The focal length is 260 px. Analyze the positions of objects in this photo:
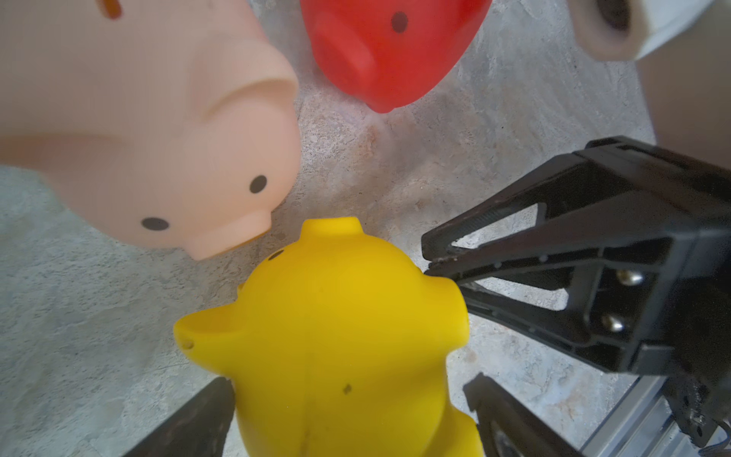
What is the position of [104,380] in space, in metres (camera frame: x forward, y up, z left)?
(0.139, -0.071, 0.137)

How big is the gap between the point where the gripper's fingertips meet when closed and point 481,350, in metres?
0.15

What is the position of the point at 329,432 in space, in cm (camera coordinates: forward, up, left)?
(7.9, -5.6, 0.8)

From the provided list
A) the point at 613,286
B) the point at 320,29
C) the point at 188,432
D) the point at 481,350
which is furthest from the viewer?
the point at 481,350

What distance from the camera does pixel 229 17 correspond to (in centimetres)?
8.0

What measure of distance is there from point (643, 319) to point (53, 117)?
0.20 m

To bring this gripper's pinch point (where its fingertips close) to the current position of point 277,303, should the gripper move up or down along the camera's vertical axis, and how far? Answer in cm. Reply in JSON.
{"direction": "up", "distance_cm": 3.1}

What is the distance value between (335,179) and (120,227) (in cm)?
12.1

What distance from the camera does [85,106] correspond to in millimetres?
68

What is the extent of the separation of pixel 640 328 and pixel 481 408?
71mm

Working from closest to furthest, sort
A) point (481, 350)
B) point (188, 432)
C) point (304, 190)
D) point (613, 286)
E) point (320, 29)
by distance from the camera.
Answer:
1. point (188, 432)
2. point (613, 286)
3. point (320, 29)
4. point (304, 190)
5. point (481, 350)

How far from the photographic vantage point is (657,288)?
9.1 centimetres

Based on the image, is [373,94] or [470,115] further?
[470,115]

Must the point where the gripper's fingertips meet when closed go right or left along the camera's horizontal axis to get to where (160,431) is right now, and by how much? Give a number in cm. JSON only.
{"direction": "left", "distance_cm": 5.1}

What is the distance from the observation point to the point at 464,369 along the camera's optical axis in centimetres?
20.1

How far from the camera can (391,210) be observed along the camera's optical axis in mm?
193

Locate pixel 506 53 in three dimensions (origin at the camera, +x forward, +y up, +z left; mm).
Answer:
(235, 161, -140)

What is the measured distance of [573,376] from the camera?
0.23 m

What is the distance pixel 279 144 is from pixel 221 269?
9.5 cm

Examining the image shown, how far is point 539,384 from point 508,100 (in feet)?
0.78

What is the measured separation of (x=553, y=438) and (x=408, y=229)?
0.471 feet

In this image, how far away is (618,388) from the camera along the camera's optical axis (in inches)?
9.79

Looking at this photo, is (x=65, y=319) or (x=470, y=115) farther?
(x=470, y=115)

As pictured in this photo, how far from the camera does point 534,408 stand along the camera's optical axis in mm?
219

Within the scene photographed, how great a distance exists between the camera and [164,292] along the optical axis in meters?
0.15

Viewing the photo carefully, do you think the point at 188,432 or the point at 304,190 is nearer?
the point at 188,432

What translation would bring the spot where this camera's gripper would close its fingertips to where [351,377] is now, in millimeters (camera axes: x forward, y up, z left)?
(-17, 11, 1)
